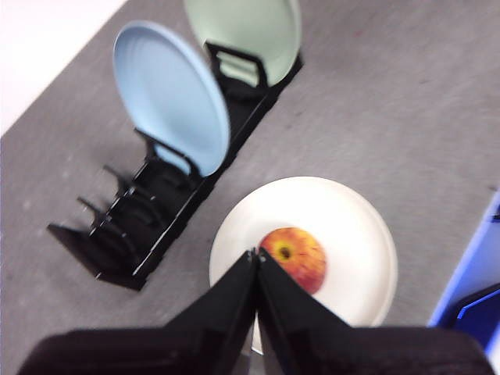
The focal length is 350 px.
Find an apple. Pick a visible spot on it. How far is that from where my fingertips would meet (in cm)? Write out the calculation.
Where the fingertips would meet: at (255, 259), depth: about 13.3 cm
Apple: at (292, 246), depth: about 35.9 cm
Forward = object depth - fingertip depth = 35.9 - 13.3 = 22.6 cm
Right of the fingertips: about 3.7 cm
Down from the fingertips: about 3.2 cm
Distance = sqrt(forward^2 + right^2 + down^2) = sqrt(22.6^2 + 3.7^2 + 3.2^2) = 23.1 cm
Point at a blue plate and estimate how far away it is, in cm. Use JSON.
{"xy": [169, 90], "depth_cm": 47.2}
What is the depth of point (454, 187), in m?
0.404
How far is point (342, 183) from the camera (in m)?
0.446
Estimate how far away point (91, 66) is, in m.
0.733
